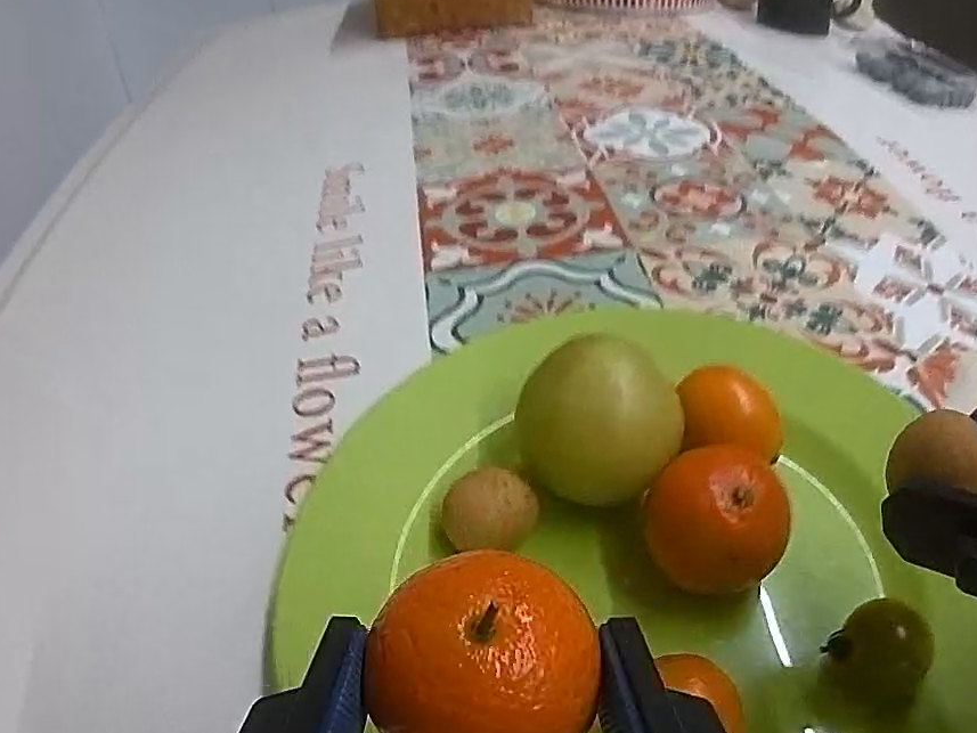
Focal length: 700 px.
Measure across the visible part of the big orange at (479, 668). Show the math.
True size ≈ 3.7 cm
Edge pixels: (365, 668), (600, 668)
Size in the image = 600 − 365 = 235 px
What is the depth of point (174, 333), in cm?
31.0
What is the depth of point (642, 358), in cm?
19.7
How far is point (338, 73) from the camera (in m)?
0.55
